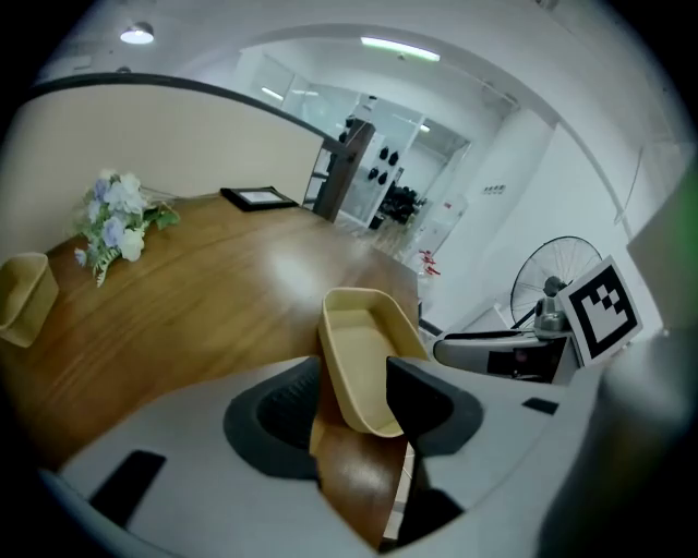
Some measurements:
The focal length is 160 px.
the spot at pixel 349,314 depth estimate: 23.6 centimeters.
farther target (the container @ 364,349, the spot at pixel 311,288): The spot at pixel 311,288.
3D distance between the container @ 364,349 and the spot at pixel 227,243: 27.6 centimeters.
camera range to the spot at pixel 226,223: 27.7 centimeters.
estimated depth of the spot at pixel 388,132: 229.6 centimeters.
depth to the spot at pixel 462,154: 208.0 centimeters.
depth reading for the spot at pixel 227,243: 24.0 centimeters.
